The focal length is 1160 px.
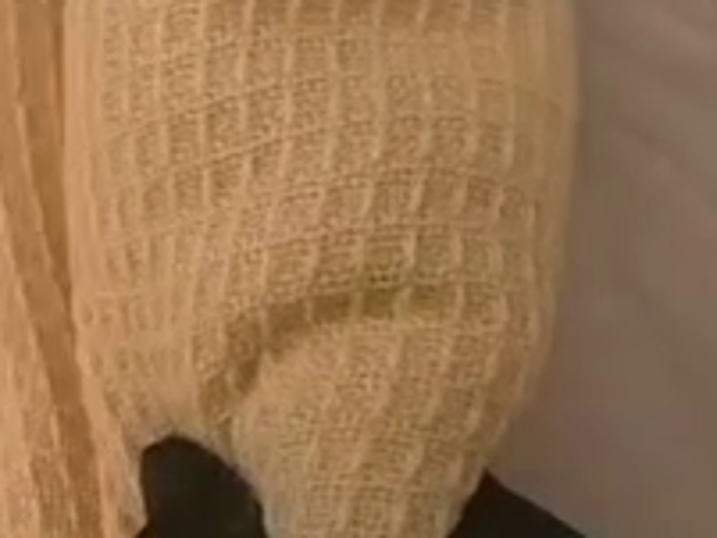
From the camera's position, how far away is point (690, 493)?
0.382 feet

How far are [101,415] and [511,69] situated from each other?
50mm

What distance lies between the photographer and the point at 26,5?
0.122 m

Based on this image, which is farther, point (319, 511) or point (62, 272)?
point (62, 272)

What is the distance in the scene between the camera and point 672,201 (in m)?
0.124

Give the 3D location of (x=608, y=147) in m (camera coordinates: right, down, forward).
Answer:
(0.026, -0.013, 0.126)

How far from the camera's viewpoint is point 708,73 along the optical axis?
127 mm

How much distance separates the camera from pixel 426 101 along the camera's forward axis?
0.099 metres

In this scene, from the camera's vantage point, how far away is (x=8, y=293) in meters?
0.116

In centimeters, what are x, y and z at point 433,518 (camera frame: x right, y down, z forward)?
(0.5, 1.9, 8.7)

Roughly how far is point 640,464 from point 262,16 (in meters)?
0.057

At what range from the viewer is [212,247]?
98 millimetres

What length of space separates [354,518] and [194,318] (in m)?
0.024

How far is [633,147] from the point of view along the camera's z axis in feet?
0.413

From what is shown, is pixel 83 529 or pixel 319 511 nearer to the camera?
pixel 319 511

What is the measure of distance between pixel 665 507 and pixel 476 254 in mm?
39

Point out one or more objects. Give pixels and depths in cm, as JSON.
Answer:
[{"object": "waffle cloth", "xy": [319, 201], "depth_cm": 9.5}]
